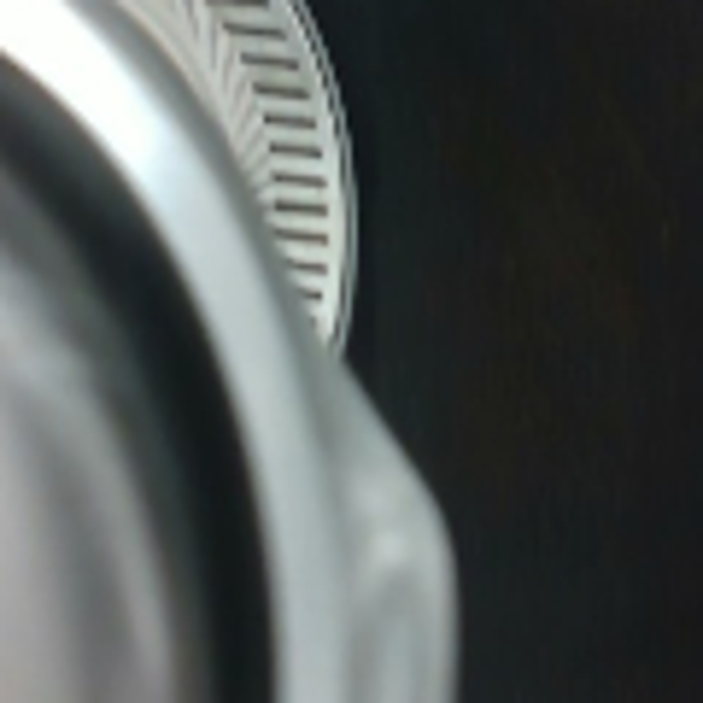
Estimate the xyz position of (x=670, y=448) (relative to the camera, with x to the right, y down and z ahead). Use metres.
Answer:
(0.102, 0.021, 0.462)

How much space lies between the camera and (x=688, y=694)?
0.472 metres

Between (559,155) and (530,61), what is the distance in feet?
0.071

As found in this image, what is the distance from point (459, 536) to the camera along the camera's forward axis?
46.5 cm

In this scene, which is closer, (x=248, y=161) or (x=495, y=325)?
(x=248, y=161)

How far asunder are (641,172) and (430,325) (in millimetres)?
73

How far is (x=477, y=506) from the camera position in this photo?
0.463 m

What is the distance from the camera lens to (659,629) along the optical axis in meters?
0.469

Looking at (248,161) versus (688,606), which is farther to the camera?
(688,606)

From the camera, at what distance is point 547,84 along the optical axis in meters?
0.447

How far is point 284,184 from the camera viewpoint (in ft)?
1.396

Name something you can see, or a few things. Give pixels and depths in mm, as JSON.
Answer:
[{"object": "drip tray", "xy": [260, 102], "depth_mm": 421}]

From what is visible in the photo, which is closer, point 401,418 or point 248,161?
point 248,161

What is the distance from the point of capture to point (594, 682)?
1.545 feet

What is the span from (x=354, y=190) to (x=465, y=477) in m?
0.072

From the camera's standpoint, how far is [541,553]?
46.6 cm

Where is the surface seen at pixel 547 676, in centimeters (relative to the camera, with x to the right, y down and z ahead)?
(6.4, 7.0, 47.1)

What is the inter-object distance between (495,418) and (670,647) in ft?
0.251
